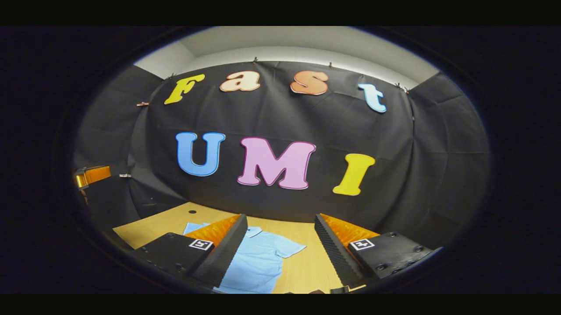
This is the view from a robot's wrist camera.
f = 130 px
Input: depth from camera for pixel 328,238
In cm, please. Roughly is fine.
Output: 9 centimetres
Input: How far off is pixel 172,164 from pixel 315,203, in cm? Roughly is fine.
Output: 99 centimetres
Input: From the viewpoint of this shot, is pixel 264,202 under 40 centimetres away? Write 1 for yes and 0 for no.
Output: 0
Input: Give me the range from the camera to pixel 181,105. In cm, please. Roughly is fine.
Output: 59 centimetres
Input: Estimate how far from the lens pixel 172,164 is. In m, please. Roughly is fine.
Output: 0.66 metres
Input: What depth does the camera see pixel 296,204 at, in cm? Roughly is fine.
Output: 75 centimetres
